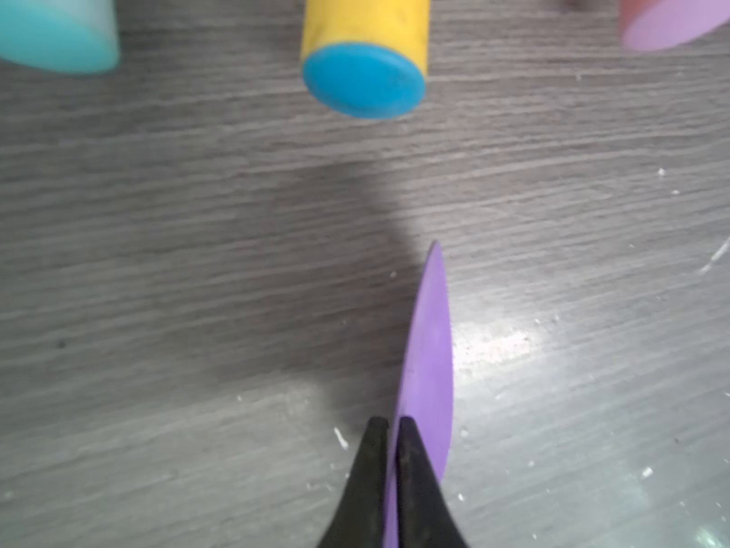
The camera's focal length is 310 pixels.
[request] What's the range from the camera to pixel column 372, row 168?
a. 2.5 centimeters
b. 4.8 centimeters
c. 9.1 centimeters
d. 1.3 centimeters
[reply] c
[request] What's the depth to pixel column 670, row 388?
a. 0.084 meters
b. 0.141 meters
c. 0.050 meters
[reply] b
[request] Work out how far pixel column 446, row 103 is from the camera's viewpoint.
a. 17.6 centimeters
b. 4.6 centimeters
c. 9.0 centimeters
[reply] c
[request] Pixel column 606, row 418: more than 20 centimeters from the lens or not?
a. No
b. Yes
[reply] a
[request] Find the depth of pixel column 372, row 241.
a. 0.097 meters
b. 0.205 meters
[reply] a
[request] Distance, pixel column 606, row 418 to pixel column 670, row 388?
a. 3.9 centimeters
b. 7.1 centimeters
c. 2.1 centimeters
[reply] a
